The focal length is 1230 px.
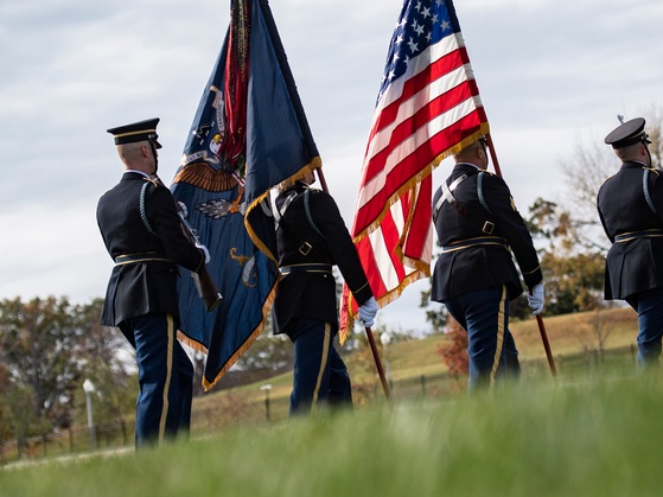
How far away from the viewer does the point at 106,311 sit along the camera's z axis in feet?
29.8

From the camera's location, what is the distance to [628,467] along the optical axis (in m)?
2.17

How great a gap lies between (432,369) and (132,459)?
64216 mm

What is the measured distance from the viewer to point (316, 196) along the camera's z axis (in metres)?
9.53

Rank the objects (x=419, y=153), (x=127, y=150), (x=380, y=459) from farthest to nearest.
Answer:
1. (x=419, y=153)
2. (x=127, y=150)
3. (x=380, y=459)

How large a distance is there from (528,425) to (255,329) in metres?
7.56

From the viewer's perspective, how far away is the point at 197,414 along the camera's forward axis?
5707cm

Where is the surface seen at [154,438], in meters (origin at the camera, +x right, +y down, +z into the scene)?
(-1.22, 1.31, 8.59)

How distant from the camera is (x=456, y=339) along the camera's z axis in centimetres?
5271

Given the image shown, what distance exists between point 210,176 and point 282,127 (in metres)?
0.85

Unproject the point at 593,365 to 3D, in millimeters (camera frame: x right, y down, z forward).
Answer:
(909, 407, 4252)

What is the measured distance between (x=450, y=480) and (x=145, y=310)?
6.63 meters

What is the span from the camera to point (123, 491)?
2.75m

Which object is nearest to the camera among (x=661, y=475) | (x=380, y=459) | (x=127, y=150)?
(x=661, y=475)

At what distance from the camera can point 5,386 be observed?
3036 inches

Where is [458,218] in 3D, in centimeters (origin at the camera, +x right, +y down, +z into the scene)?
(103, -24, 996)

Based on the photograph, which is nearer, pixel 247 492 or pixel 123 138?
pixel 247 492

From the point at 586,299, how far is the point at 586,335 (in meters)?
3.26

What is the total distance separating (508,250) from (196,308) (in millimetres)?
2659

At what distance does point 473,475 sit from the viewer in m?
2.31

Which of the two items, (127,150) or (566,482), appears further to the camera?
(127,150)

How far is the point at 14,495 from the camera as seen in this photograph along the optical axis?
2.97m

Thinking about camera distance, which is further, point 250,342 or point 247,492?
point 250,342
